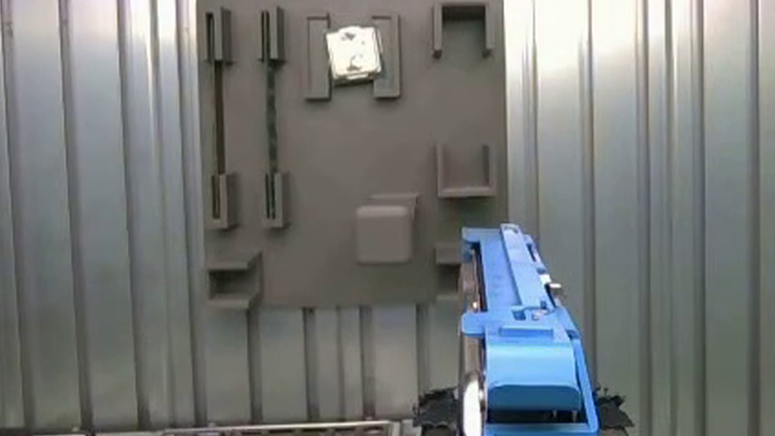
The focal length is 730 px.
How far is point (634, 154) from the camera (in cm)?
51.2
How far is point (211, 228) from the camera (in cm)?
47.4
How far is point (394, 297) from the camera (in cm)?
50.3
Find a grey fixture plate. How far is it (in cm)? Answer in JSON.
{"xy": [349, 149], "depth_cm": 49.3}
